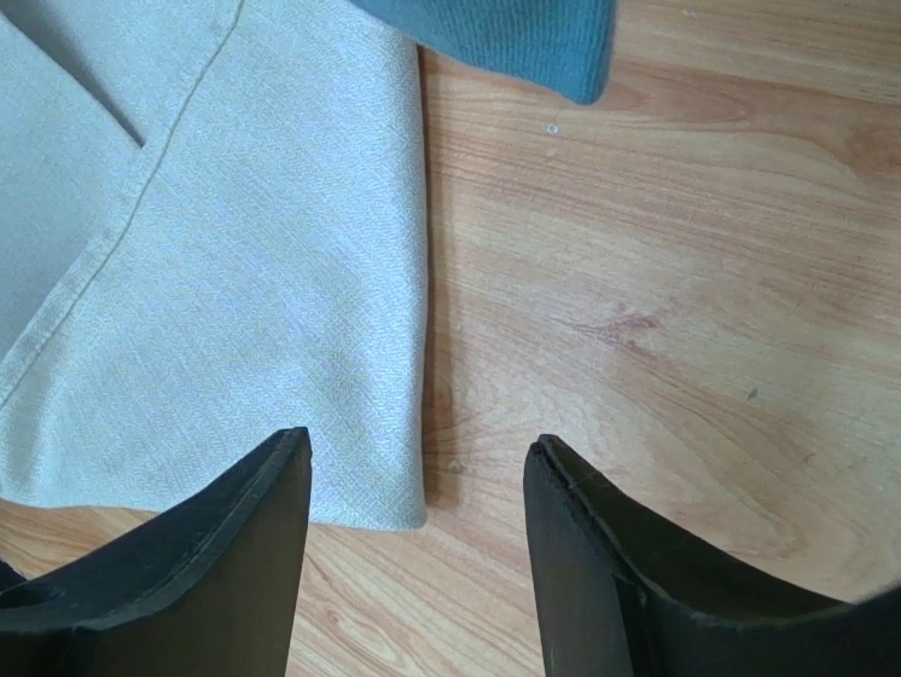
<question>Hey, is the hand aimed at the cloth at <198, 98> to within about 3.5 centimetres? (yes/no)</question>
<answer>no</answer>
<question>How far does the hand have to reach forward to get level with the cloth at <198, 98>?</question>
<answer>I'd say 17.4 centimetres.</answer>
